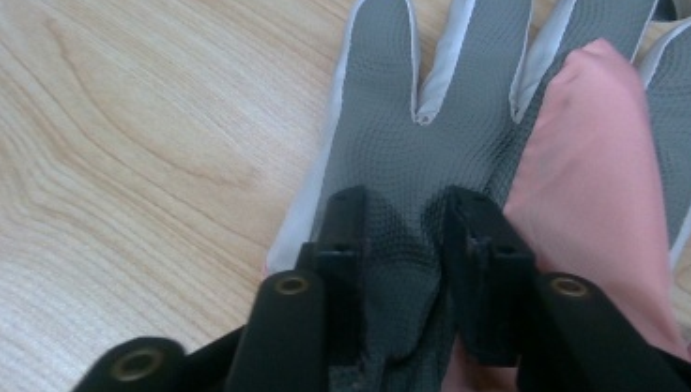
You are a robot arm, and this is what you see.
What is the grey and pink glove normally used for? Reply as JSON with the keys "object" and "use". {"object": "glove", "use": "covering and protecting a hand"}
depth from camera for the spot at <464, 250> 8.2 centimeters from the camera.
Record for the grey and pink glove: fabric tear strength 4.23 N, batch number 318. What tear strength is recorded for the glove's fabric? 4.23 N
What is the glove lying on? The glove is lying on a light surface with a wood-grain pattern.
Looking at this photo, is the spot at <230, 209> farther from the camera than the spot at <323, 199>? Yes.
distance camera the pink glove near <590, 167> Somewhere near 9.4 centimeters.
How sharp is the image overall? Slightly soft and grainy
